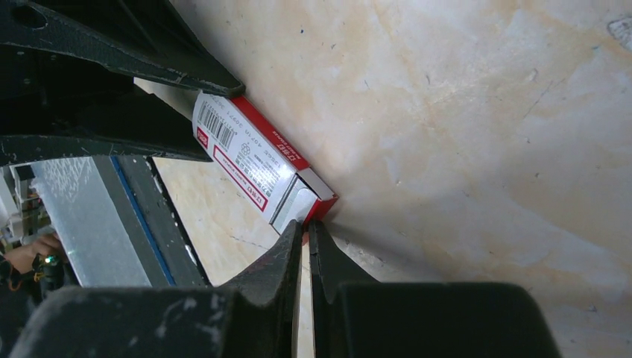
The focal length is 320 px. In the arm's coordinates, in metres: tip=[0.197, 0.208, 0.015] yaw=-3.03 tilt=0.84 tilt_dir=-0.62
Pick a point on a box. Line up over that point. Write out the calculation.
Box: at (268, 171)
Where the gripper would land: (314, 222)
Offset right in the picture ≈ -0.019 m
Offset up in the picture ≈ 0.024 m
Picture right, in the arm's axes = (cos(yaw), sin(yaw)) = (cos(-3.03), sin(-3.03)) = (-0.994, -0.111)
Picture up, in the arm's axes = (-sin(yaw), cos(yaw)) = (0.111, -0.994)
Move = offset right × picture right + offset up × picture up = -0.019 × (-0.994, -0.111) + 0.024 × (0.111, -0.994) = (0.022, -0.022) m
Goal = tip + move = (0.197, 0.208) + (0.022, -0.022) = (0.219, 0.186) m
Length of the move = √(0.022² + (-0.022)²) = 0.031 m
Already lined up (within 0.02 m)? 0.031 ≥ 0.02, so no
